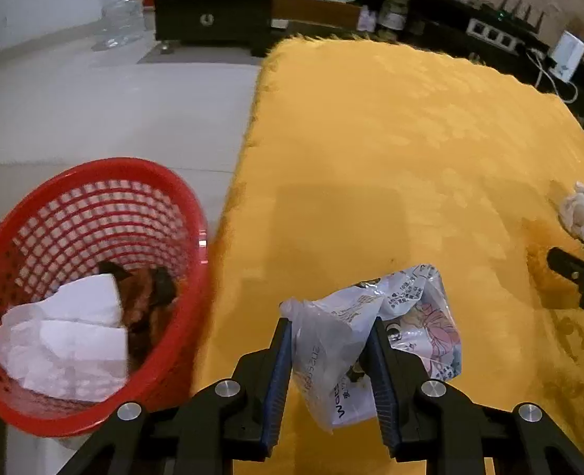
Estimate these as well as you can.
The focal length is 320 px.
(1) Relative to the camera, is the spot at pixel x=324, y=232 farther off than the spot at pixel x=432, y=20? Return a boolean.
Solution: False
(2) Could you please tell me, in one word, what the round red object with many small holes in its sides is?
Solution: Basket
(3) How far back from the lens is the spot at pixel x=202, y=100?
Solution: Roughly 100.1 centimeters
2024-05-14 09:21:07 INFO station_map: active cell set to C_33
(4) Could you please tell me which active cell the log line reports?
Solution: The log line reports the active cell as C_33.
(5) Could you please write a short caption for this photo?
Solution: A black gripper holds a crumpled piece of clear plastic over a yellow-covered table.
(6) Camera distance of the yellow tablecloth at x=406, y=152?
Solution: Roughly 28.8 centimeters
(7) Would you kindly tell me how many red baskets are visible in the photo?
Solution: There is one red basket visible.
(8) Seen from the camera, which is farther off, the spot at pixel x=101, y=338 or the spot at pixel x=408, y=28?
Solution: The spot at pixel x=408, y=28
